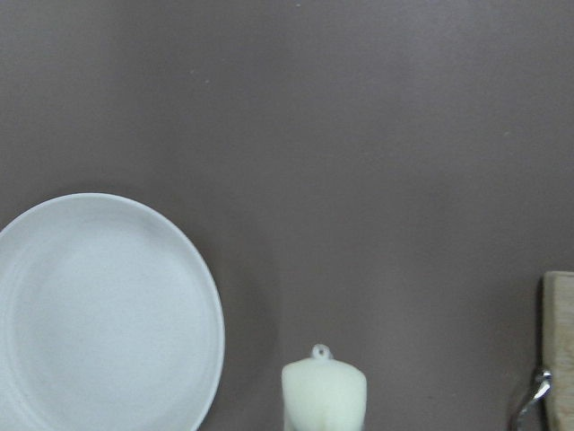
Prompt: The spot at pixel (179, 137) — depth, in inches? Leave out the unit.
Response: 12.5

Prompt: Depth estimate for the spot at pixel (119, 254), please. (Unit: inches) Leave out the unit.
Response: 12.4

Prompt: Is the camera more than 6 inches away from the spot at pixel (348, 354)? Write 1 for yes and 0 for no.
Response: 1

Prompt: How much distance separates the camera from the spot at pixel (240, 334), in inches? Leave out the unit.
Response: 11.9

Prompt: Where along the depth axis is the spot at pixel (38, 416), counting from the camera, in inches? Leave out the unit.
Response: 12.1

Prompt: Is the separation between the spot at pixel (241, 243) and the camera under 30 inches? Write 1 for yes and 0 for no.
Response: 1

Prompt: Could you estimate how far the spot at pixel (246, 365) is from the camera, in inches? Leave out the unit.
Response: 11.8

